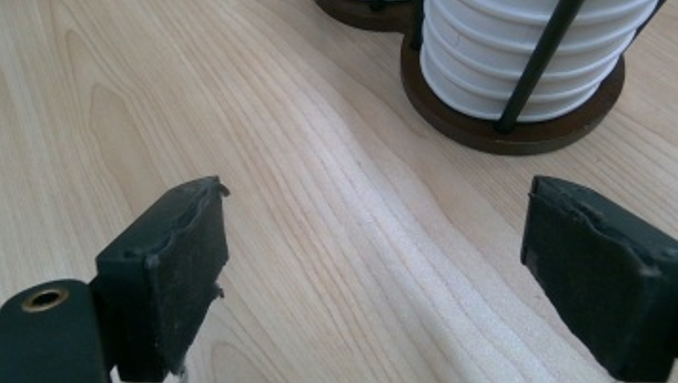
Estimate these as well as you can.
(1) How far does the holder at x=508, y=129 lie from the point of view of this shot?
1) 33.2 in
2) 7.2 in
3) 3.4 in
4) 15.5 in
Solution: 2
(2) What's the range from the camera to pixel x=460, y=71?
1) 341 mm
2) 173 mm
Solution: 2
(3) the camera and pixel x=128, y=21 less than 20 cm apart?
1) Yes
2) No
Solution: 2
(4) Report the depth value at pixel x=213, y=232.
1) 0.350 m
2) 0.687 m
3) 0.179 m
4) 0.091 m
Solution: 4
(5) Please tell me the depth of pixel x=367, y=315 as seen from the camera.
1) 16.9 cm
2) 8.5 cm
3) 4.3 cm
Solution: 1
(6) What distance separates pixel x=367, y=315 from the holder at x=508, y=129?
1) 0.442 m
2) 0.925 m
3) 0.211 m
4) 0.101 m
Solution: 4
